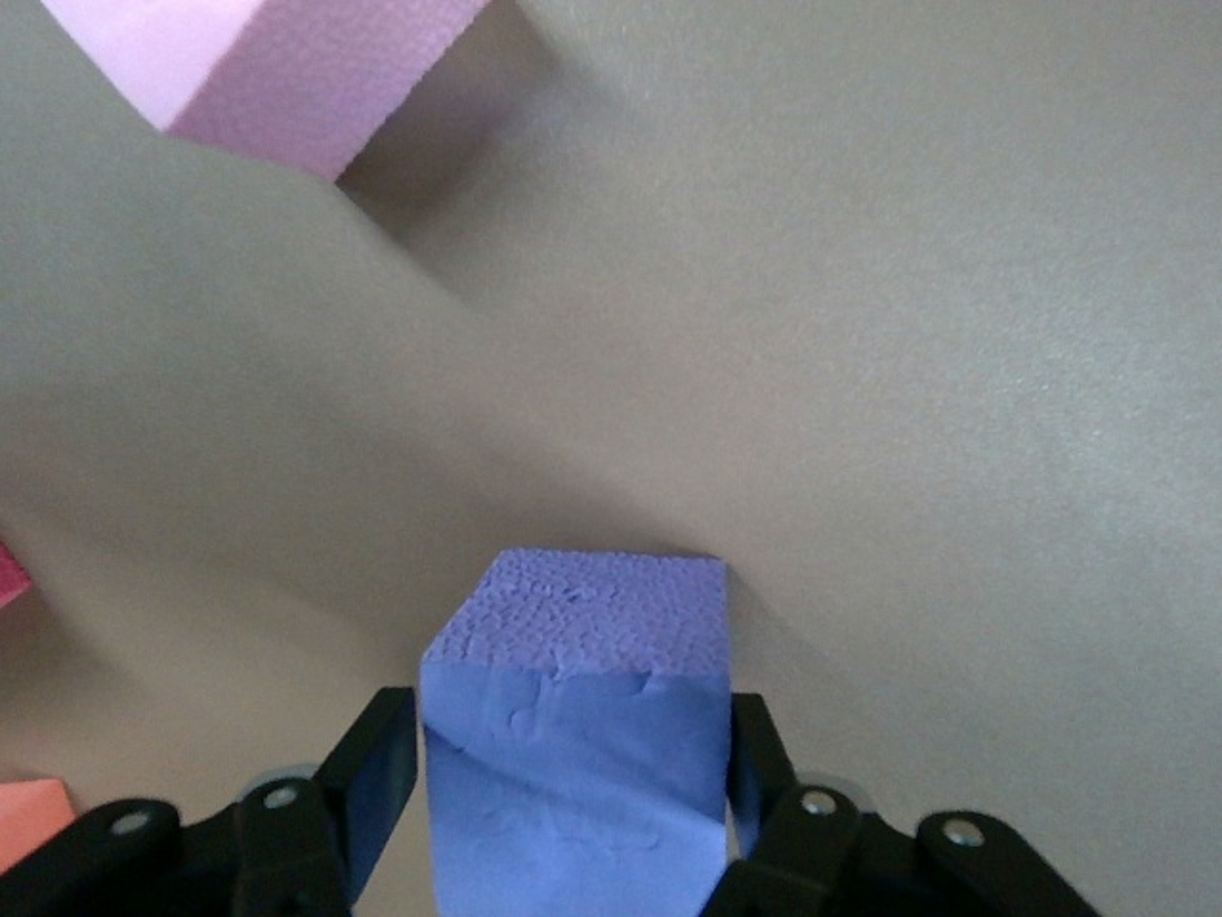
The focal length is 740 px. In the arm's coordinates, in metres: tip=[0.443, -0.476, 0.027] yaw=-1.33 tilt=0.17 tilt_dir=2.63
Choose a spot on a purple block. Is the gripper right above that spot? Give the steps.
Purple block: pixel (575, 686)
Going straight down, the gripper lands at: (570, 746)
Offset right in the picture ≈ 0.006 m
Offset up in the picture ≈ 0.028 m
Picture right, in the arm's axes = (cos(yaw), sin(yaw)) = (cos(-1.33), sin(-1.33)) = (0.238, -0.971)
Picture up, in the arm's axes = (-sin(yaw), cos(yaw)) = (0.971, 0.238)
Move = offset right × picture right + offset up × picture up = 0.006 × (0.238, -0.971) + 0.028 × (0.971, 0.238) = (0.029, 0.001) m
New position = tip + move = (0.443, -0.476) + (0.029, 0.001) = (0.472, -0.475) m
Distance to move = √(0.029² + 0.001²) = 0.029 m
Lined up (within 0.02 m)? 0.029 ≥ 0.02, so no
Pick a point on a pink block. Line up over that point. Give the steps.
Pink block: pixel (281, 81)
Going straight down, the gripper lands at: (570, 746)
Offset right in the picture ≈ -0.046 m
Offset up in the picture ≈ 0.136 m
Picture right, in the arm's axes = (cos(yaw), sin(yaw)) = (cos(-1.33), sin(-1.33)) = (0.238, -0.971)
Picture up, in the arm's axes = (-sin(yaw), cos(yaw)) = (0.971, 0.238)
Move = offset right × picture right + offset up × picture up = -0.046 × (0.238, -0.971) + 0.136 × (0.971, 0.238) = (0.121, 0.077) m
New position = tip + move = (0.443, -0.476) + (0.121, 0.077) = (0.564, -0.399) m
Distance to move = √(0.121² + 0.077²) = 0.143 m
Lined up before moving (within 0.02 m)? 0.143 ≥ 0.02, so no
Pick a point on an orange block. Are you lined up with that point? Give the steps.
Orange block: pixel (35, 810)
Going straight down, the gripper lands at: (570, 746)
Offset right in the picture ≈ -0.172 m
Offset up in the picture ≈ -0.050 m
Picture right, in the arm's axes = (cos(yaw), sin(yaw)) = (cos(-1.33), sin(-1.33)) = (0.238, -0.971)
Picture up, in the arm's axes = (-sin(yaw), cos(yaw)) = (0.971, 0.238)
Move = offset right × picture right + offset up × picture up = -0.172 × (0.238, -0.971) + (-0.050) × (0.971, 0.238) = (-0.089, 0.155) m
New position = tip + move = (0.443, -0.476) + (-0.089, 0.155) = (0.354, -0.321) m
Distance to move = √((-0.089)² + 0.155²) = 0.179 m
Lined up (within 0.02 m)? 0.179 ≥ 0.02, so no
